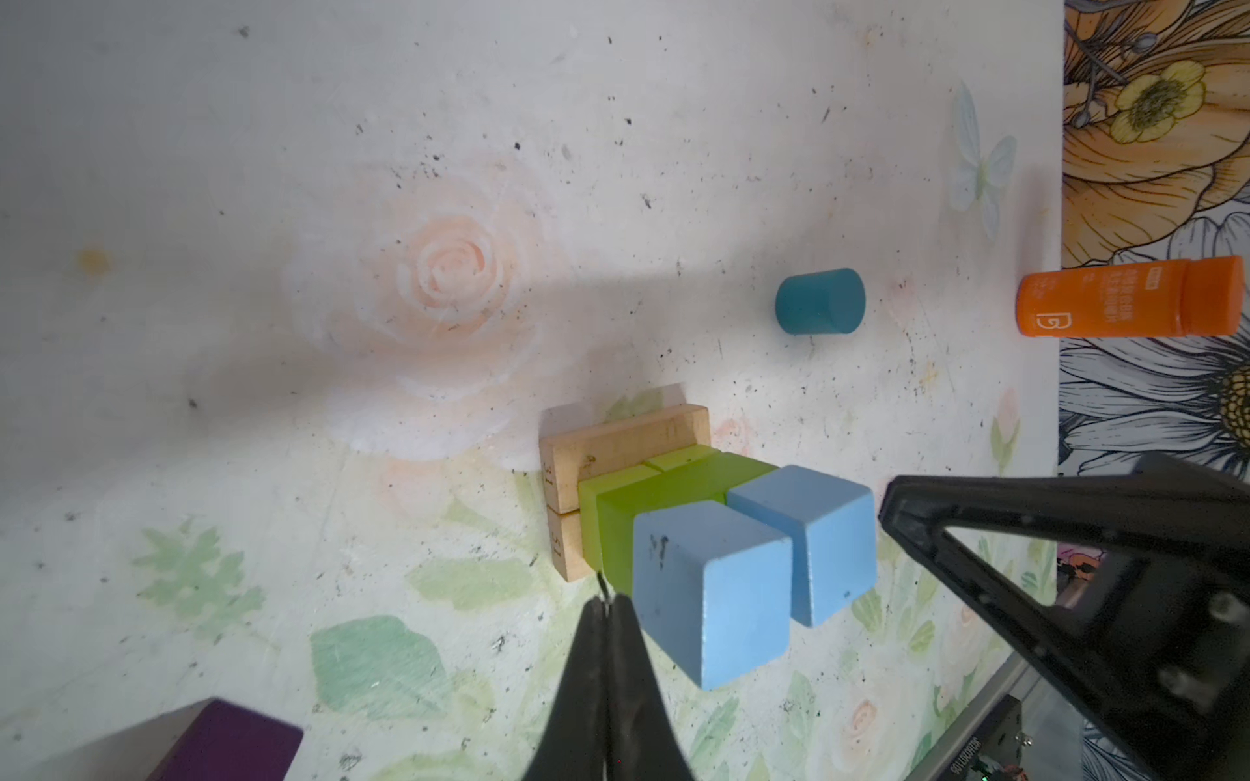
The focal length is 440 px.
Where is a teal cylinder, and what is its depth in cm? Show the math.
Location: (819, 301)
Opposite edges: (817, 273), (823, 334)
Span in pixels = sqrt((823 - 817)^2 + (334 - 273)^2) = 61 px
True span ≈ 2.8 cm
Depth = focal length * true span / span in pixels = 440 * 2.8 / 61 = 20.2 cm
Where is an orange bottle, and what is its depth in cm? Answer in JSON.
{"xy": [1130, 297], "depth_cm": 32.2}
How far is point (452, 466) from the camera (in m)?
0.156
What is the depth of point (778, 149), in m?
0.227
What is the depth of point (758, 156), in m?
0.220
